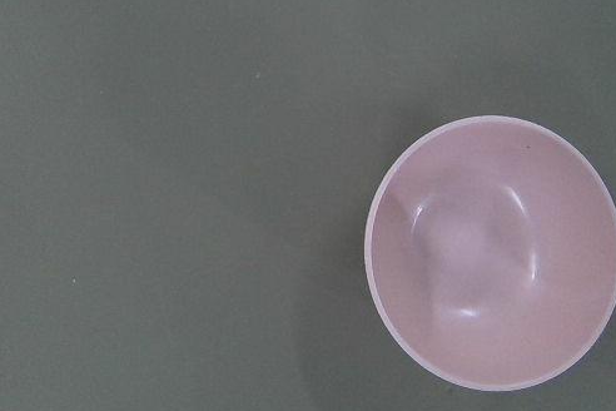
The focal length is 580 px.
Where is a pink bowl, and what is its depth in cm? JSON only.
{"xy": [493, 241], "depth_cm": 33.8}
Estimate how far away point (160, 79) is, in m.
0.329
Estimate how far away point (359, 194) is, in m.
0.338
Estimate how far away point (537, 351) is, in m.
0.305
